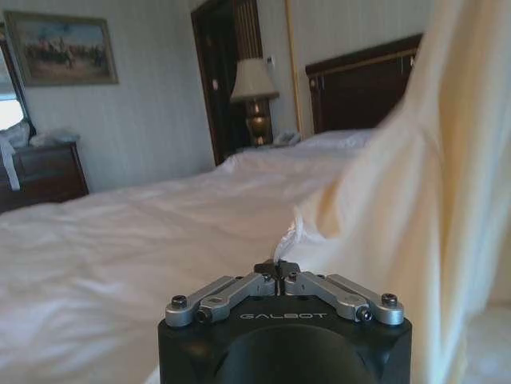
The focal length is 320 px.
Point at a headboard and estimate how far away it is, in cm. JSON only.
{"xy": [357, 87], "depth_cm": 215.5}
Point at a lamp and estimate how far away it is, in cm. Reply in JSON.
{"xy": [254, 87], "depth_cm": 259.7}
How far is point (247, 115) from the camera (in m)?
2.835
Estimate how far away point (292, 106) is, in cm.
272.4
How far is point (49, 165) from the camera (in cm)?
256.3
